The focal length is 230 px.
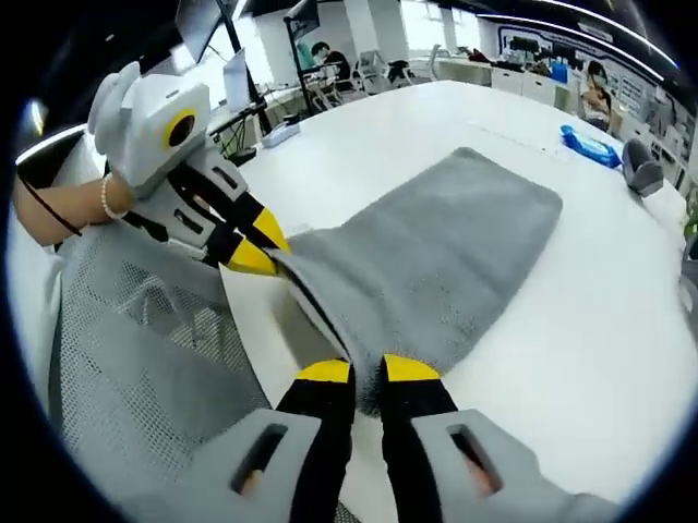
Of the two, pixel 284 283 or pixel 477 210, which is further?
pixel 284 283

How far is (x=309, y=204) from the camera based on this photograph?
32.6 cm

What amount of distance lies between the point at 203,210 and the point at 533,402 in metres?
0.301

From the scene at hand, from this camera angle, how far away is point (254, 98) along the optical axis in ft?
2.393

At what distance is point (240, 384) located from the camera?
166 mm

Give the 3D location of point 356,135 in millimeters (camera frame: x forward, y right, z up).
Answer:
(477, -12, 270)

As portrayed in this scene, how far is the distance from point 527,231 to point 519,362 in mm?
127

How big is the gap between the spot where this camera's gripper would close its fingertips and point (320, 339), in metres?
0.082

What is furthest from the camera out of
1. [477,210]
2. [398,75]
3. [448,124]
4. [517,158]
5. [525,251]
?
[398,75]

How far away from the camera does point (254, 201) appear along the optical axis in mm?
173

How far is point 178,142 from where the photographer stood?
96 mm

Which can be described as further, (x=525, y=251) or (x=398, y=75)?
(x=398, y=75)

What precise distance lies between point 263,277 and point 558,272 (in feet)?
1.082

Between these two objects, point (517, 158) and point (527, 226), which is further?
point (517, 158)

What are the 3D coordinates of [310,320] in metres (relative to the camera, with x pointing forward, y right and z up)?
(0.205, -0.048, -0.062)

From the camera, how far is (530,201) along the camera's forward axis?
217mm

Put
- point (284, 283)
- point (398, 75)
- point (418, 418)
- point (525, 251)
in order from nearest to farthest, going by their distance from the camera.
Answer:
point (418, 418) < point (525, 251) < point (284, 283) < point (398, 75)

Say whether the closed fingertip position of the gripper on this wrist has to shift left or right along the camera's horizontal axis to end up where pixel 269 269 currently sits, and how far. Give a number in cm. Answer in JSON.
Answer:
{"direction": "left", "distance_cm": 8.3}

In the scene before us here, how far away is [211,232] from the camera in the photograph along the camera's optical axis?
142 mm

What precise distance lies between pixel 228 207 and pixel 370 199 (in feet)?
0.613

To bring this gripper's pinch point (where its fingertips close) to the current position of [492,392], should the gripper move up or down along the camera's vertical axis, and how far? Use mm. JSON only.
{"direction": "down", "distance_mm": 50}

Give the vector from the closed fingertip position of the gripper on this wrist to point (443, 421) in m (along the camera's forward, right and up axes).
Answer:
(-0.075, 0.013, 0.006)

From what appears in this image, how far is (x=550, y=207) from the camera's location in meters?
0.211

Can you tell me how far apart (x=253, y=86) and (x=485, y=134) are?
907mm

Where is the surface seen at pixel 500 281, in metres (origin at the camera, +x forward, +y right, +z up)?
(0.159, 0.110, -0.022)

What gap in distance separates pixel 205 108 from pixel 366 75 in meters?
4.302

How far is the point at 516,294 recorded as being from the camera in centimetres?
16.3
